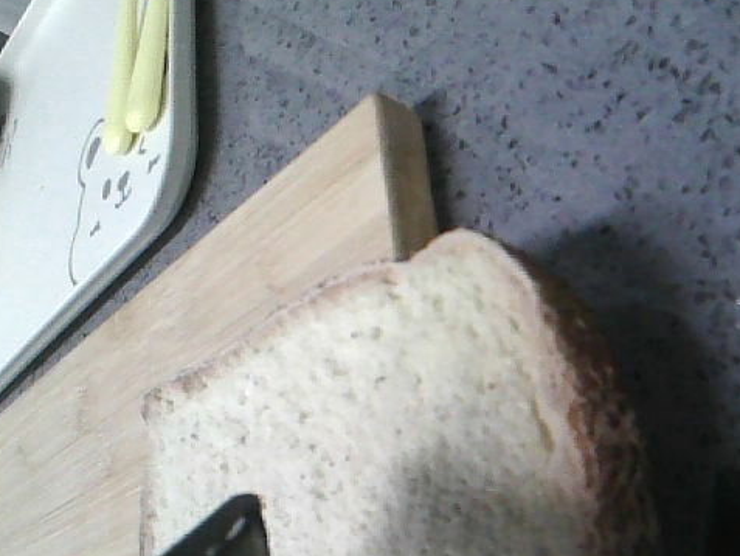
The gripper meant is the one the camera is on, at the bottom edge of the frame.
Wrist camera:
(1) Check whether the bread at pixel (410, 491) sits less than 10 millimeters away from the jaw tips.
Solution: no
